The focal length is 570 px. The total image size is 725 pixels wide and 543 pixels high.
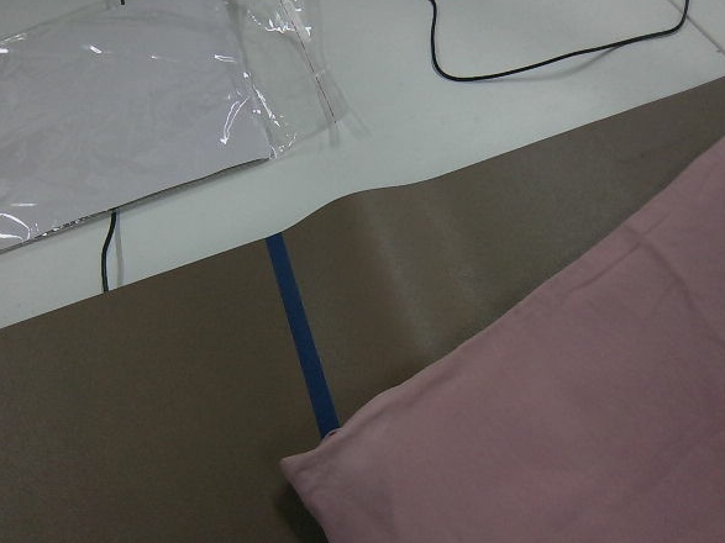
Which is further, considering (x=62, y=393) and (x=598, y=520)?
(x=62, y=393)

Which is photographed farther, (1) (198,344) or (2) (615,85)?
(2) (615,85)

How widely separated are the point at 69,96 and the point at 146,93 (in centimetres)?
8.3

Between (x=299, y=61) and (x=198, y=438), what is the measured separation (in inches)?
16.34

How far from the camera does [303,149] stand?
1.687ft

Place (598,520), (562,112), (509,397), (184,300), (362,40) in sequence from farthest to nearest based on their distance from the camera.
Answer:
(362,40)
(562,112)
(184,300)
(509,397)
(598,520)

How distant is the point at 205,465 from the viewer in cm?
27.3

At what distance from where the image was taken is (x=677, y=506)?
0.233 metres

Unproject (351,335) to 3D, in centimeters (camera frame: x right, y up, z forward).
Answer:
(-0.6, -3.3, 29.6)

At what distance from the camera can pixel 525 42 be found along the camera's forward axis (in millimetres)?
545

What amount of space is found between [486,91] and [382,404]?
1.145 ft

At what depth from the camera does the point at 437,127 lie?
0.506 metres

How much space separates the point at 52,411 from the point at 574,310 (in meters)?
0.273

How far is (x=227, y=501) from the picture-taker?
26.3 centimetres

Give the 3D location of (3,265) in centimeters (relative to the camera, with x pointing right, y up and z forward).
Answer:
(-30.6, 0.5, 49.6)

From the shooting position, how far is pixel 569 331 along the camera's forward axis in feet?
0.917

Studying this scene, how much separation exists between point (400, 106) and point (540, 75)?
0.129 m

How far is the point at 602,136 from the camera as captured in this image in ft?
1.109

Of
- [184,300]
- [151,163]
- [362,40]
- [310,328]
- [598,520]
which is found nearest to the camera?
[598,520]

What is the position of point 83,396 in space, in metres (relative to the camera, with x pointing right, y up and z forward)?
(-0.146, -0.066, 0.302)

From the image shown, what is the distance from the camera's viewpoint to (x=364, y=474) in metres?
0.259

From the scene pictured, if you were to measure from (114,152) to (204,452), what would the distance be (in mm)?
364

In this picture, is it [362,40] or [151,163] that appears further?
[362,40]
